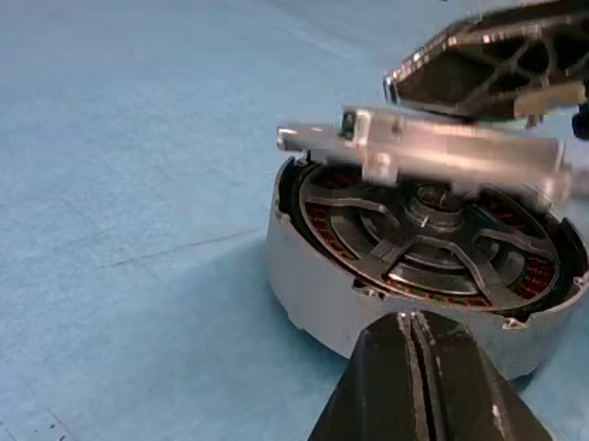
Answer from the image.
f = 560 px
In this image, the depth of the lid @ (449, 163) is roughly 12.7 centimetres.
Between the spot at pixel (168, 158) and the spoked rotor @ (429, 224), the one lying at greater depth is the spot at pixel (168, 158).
The distance separating the lid @ (449, 163) and the spot at pixel (47, 360) is roughly 10.4 centimetres.
A straight line from the motor housing @ (327, 285) to the spoked rotor @ (429, 224) would be 3.8 centimetres long.
From where the picture was taken, the motor housing @ (327, 285) is about 12.9 centimetres away.
The z-distance from the camera to the spot at pixel (276, 36) is 40.9 centimetres.
Measured from the camera, the spot at pixel (47, 360) is 13.6 centimetres away.
